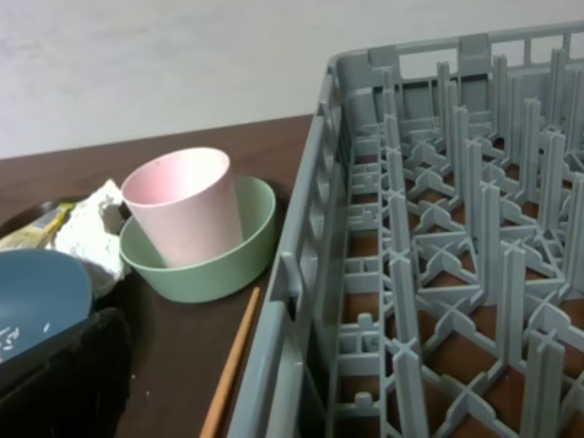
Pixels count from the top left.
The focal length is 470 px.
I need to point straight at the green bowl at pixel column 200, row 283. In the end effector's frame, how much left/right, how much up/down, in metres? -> It's 0.104 metres left and 0.127 metres down.
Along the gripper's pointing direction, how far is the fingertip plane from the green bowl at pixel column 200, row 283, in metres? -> 0.186 metres.
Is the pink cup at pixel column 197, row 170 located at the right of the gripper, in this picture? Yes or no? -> no
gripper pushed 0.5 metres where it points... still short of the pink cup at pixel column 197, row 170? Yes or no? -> no
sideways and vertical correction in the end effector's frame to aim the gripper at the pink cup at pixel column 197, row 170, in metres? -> Move 0.117 metres left and 0.072 metres down.
